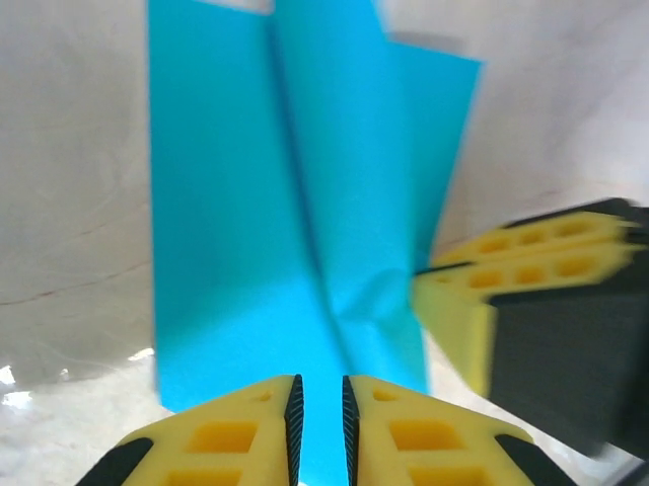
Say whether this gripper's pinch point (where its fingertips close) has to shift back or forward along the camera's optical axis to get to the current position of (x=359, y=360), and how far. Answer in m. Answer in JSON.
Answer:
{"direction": "forward", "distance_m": 0.035}

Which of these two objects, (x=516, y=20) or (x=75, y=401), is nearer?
(x=75, y=401)

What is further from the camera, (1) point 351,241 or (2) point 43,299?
(1) point 351,241

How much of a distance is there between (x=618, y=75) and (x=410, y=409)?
18.8 centimetres

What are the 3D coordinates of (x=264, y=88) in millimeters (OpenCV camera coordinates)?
(-13, -38, 96)

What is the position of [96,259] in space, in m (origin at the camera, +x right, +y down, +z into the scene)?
(-0.049, 0.003, 0.088)

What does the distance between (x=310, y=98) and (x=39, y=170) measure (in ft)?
0.195

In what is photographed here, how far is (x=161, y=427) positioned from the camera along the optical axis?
2.58 inches

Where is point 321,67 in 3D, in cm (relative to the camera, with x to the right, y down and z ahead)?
(0.1, -4.1, 9.1)

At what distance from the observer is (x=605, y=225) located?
115mm

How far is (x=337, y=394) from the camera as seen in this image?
0.140 metres

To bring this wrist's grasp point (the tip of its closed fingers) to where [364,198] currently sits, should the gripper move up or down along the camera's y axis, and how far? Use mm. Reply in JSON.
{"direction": "up", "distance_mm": 47}

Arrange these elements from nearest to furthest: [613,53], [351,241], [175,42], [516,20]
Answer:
[175,42], [351,241], [516,20], [613,53]

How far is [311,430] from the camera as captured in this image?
0.458 feet

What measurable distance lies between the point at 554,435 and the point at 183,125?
0.130 meters

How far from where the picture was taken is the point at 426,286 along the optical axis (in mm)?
131

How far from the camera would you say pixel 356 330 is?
0.400 ft

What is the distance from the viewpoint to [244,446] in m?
0.071

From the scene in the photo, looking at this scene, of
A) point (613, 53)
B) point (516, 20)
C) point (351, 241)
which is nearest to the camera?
point (351, 241)

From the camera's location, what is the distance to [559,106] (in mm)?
160

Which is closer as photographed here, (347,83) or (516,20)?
(347,83)

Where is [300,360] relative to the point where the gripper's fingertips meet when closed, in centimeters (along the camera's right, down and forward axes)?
(-0.7, 0.2, 3.4)

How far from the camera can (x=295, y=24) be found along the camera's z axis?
88mm

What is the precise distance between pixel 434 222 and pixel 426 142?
29 millimetres

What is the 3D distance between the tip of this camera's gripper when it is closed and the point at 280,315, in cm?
3.1

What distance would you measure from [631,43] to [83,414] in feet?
0.807

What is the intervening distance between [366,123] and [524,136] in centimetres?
8.9
